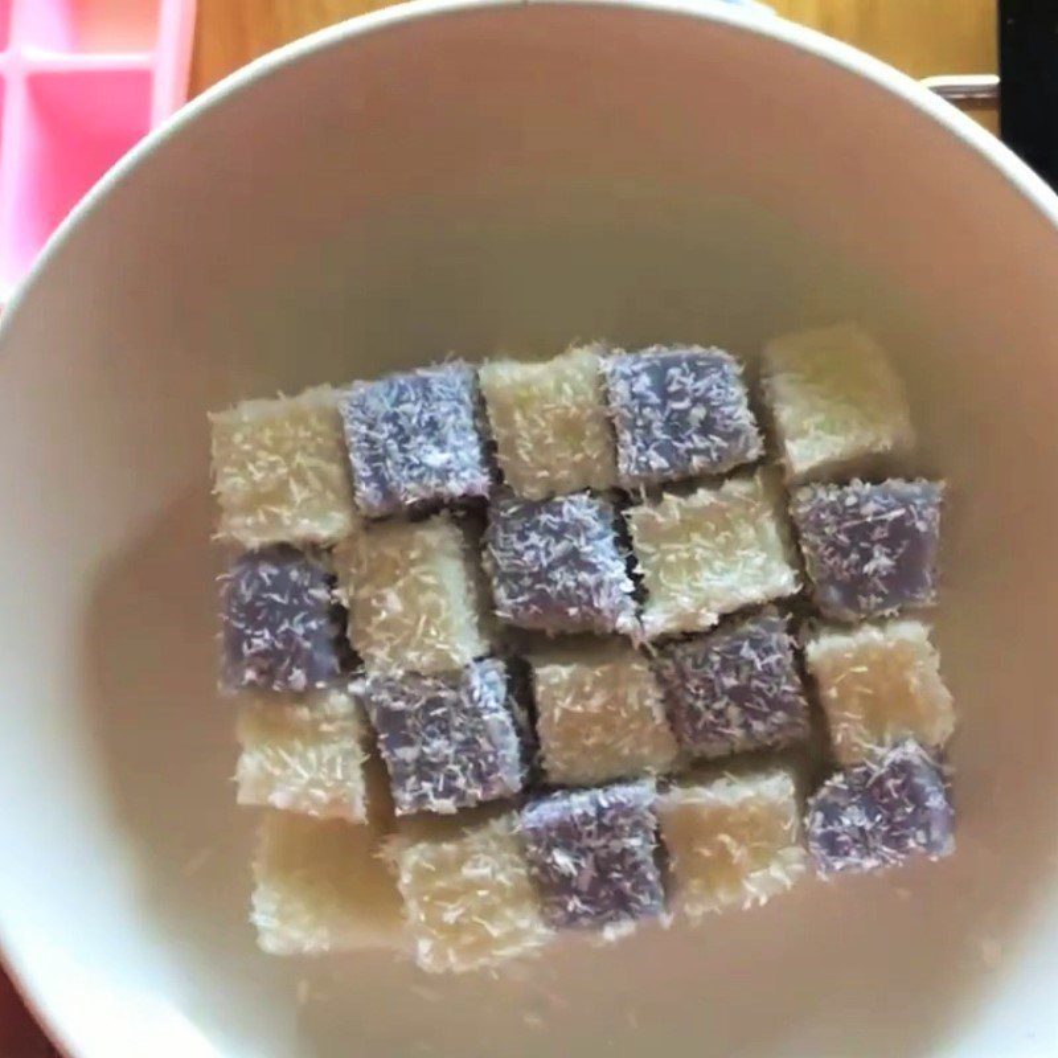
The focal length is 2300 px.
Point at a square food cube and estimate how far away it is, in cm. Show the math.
Pixel: (709, 554)
Endpoints: (646, 587), (778, 519)
Size in the image = sqrt((778 - 646)**2 + (587 - 519)**2) = 148 px
Real size ~ 2.6 cm
Distance = focal length * real size / size in the image = 2300 * 2.6 / 148 = 40.4 cm
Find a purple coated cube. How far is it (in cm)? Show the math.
Pixel: (447, 737)
Endpoints: (361, 692), (524, 778)
Size in the image = sqrt((524 - 361)**2 + (778 - 692)**2) = 184 px
Real size ~ 3.2 cm
Distance = focal length * real size / size in the image = 2300 * 3.2 / 184 = 40.0 cm
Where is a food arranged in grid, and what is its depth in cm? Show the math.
Pixel: (577, 642)
Endpoints: (238, 710), (936, 573)
Size in the image = sqrt((936 - 238)**2 + (710 - 573)**2) = 711 px
Real size ~ 12.3 cm
Distance = focal length * real size / size in the image = 2300 * 12.3 / 711 = 39.8 cm
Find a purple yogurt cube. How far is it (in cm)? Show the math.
Pixel: (869, 545)
Endpoints: (800, 545), (938, 544)
Size in the image = sqrt((938 - 800)**2 + (545 - 544)**2) = 138 px
Real size ~ 2.4 cm
Distance = focal length * real size / size in the image = 2300 * 2.4 / 138 = 40.0 cm
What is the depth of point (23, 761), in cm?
41.4
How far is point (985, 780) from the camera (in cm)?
41.1
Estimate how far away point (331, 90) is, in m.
0.394
